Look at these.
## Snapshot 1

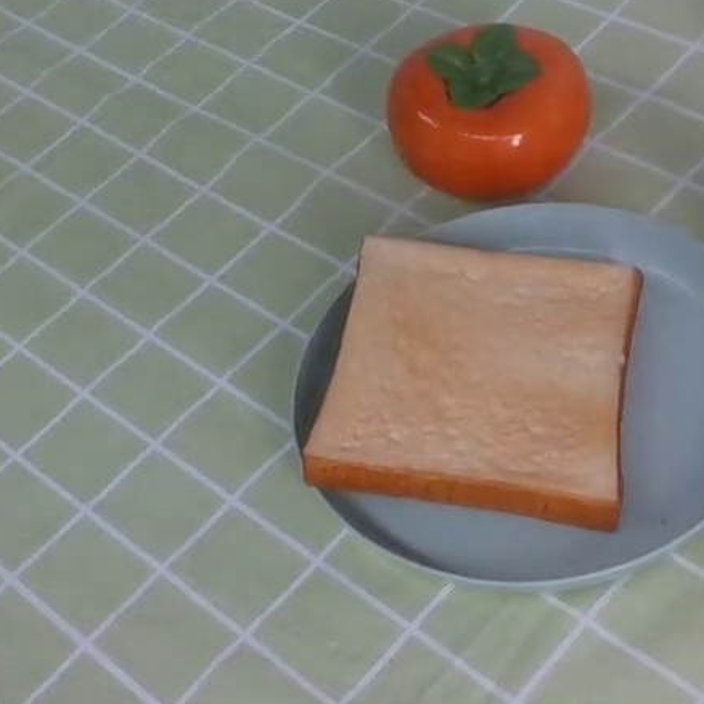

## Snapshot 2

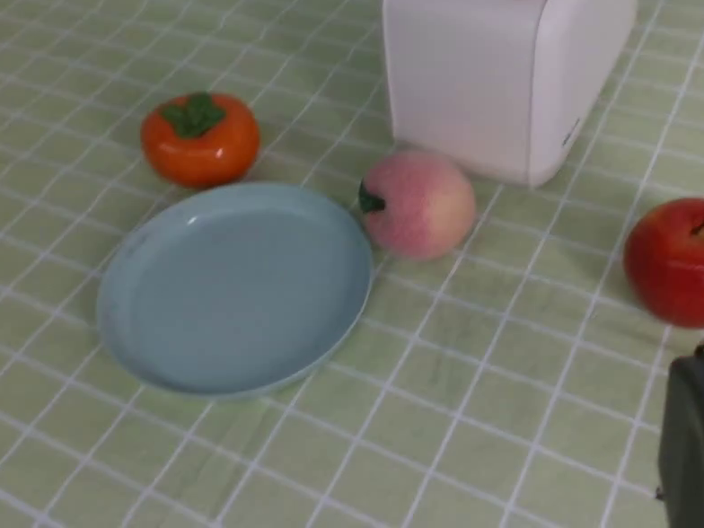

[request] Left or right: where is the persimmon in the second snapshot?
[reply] Left
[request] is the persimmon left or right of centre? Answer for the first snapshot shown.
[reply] Right
